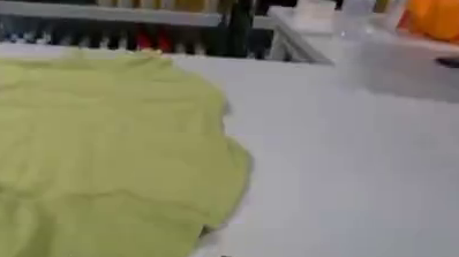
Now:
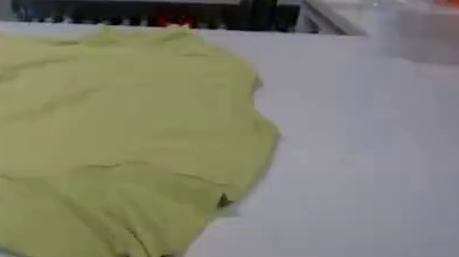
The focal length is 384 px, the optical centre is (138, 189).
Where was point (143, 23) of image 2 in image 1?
[122, 43]
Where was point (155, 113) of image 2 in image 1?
[121, 141]
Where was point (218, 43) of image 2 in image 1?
[189, 68]
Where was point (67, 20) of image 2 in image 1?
[46, 37]
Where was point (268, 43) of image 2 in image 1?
[238, 70]
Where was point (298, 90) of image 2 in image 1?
[264, 119]
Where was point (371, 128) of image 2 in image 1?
[332, 160]
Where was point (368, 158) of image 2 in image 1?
[327, 191]
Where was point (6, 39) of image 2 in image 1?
out of view
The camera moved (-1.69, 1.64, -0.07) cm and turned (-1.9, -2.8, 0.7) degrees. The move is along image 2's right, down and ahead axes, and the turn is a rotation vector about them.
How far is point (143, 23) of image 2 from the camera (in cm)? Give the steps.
Match in image 1: (122, 43)
Lens distortion: small
With the camera's turn undone = (122, 43) rotated by (1.9, 2.8, -0.7) degrees = (139, 28)
Parallax in y = 28 - 23 = 5 px, too small to triangulate
Estimated depth ≈ 145.0 cm
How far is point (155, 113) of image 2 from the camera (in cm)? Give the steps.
Match in image 1: (121, 141)
Lens distortion: small
With the camera's turn undone = (121, 141) rotated by (1.9, 2.8, -0.7) degrees = (139, 128)
Parallax in x = 139 - 155 = -16 px
Pixels from centre = 139 - 138 = 1 px
Depth = (focal length * move right - pixels from centre * move ahead) / parallax = (384 * (-1.69) - 1 * (-0.07)) / (-16) = (-648.96 - (-0.07)) / (-16) = -648.89 / (-16) = 40.6 cm
